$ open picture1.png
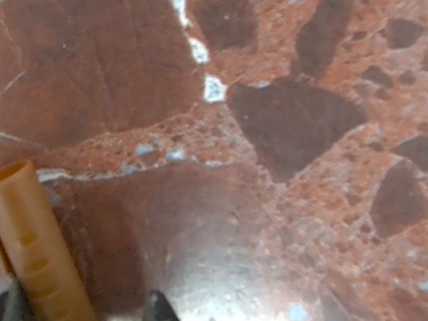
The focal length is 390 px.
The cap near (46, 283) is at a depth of 8.9 centimeters.
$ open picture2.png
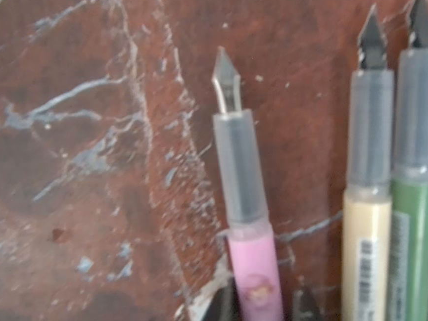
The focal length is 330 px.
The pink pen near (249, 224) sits 9.0 centimeters from the camera.
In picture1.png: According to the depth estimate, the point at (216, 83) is 9.9 centimeters from the camera.
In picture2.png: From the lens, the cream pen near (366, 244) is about 8.2 centimeters away.
